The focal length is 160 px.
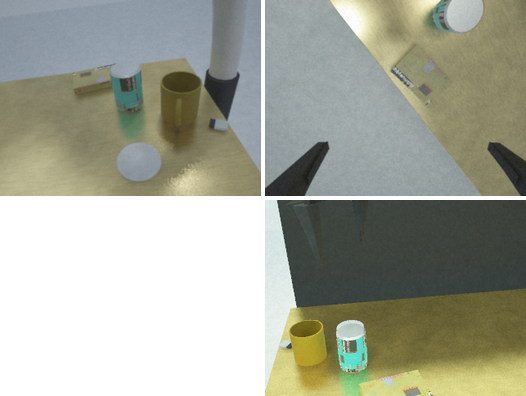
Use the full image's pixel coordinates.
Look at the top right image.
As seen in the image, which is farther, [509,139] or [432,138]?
[432,138]

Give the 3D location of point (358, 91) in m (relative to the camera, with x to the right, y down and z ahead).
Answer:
(-0.297, -0.051, 1.264)

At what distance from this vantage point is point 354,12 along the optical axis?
390 millimetres

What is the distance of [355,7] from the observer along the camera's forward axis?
0.385m

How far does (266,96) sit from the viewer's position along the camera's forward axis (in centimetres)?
128.2

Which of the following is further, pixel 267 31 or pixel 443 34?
pixel 267 31

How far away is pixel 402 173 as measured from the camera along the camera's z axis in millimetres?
1665

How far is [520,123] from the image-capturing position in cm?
53.0

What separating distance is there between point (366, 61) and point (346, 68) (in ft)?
0.534

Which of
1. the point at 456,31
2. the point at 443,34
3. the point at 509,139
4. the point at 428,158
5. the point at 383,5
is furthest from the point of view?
the point at 428,158

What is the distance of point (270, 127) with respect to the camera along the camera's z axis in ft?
4.637

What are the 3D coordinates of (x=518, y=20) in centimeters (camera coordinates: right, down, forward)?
(30.7, -19.3, 39.7)

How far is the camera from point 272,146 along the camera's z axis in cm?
150.7

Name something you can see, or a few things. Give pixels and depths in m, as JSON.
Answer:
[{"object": "box", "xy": [421, 75], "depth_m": 0.435}, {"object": "can", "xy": [458, 15], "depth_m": 0.295}]

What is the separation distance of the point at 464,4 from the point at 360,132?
1326mm

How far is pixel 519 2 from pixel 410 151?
1.386 m

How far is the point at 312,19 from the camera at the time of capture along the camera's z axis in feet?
3.417

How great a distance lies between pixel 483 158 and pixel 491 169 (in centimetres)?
7.2
